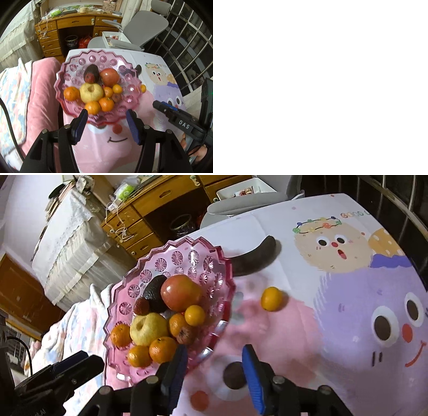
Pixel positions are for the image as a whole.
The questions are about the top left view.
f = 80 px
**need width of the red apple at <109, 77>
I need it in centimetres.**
5.8 cm

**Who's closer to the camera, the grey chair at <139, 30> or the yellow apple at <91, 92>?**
The yellow apple

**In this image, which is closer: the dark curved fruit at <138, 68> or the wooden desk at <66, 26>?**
The dark curved fruit

